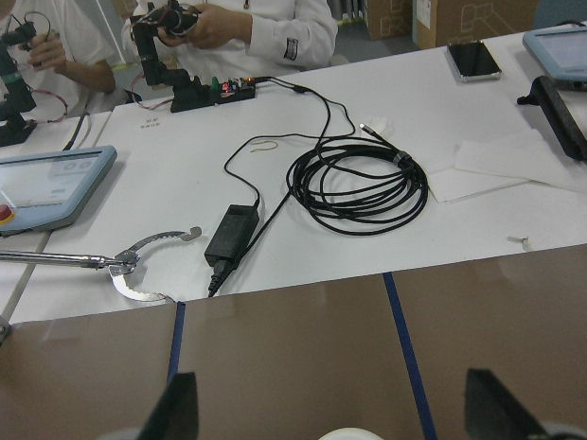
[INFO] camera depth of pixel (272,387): 0.418 meters
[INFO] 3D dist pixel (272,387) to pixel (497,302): 0.238 meters
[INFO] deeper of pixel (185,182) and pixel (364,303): pixel (185,182)
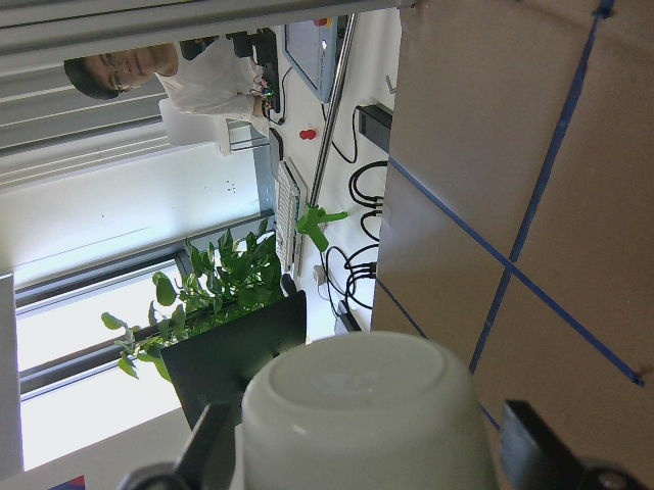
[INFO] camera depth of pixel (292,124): 1.138 meters
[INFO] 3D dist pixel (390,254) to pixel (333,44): 0.360 meters
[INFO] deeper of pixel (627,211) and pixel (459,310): pixel (459,310)
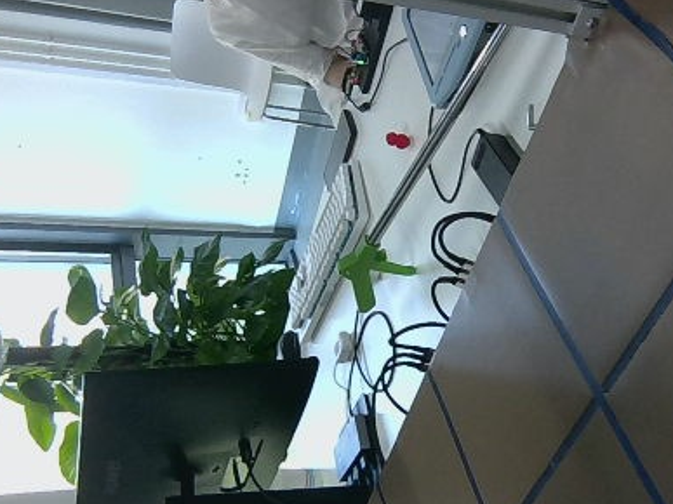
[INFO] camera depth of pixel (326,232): 1.507 meters
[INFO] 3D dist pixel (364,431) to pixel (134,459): 0.350 meters
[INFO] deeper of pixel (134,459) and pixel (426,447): pixel (134,459)
